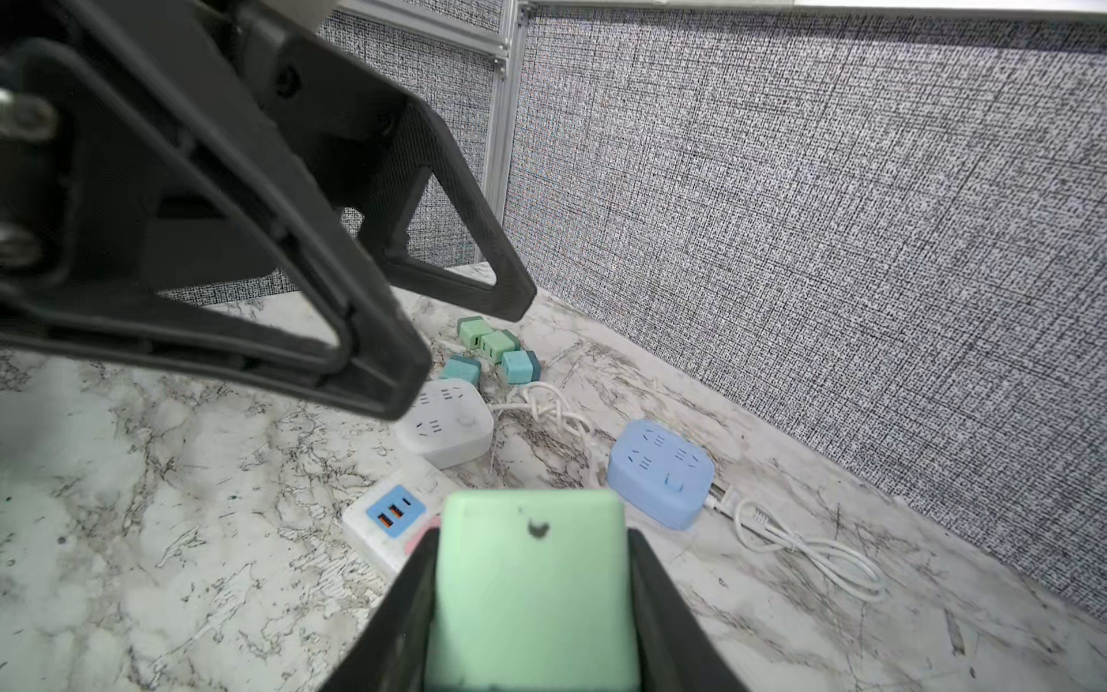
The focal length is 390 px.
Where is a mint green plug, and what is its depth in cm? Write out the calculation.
Pixel: (532, 625)
Endpoints: (435, 590), (630, 590)
Size in pixels = 630 - 435 = 195 px
Real size: about 3.8 cm
Depth = focal length * real size / size in pixels = 390 * 3.8 / 195 = 7.6 cm
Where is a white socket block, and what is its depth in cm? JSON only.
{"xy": [444, 428], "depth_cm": 40.1}
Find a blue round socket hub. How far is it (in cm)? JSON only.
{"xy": [659, 472], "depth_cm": 40.2}
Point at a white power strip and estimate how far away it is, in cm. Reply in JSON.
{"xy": [390, 517], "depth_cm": 30.8}
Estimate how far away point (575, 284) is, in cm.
78.4
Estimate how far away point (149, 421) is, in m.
0.381
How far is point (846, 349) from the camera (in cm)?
47.9
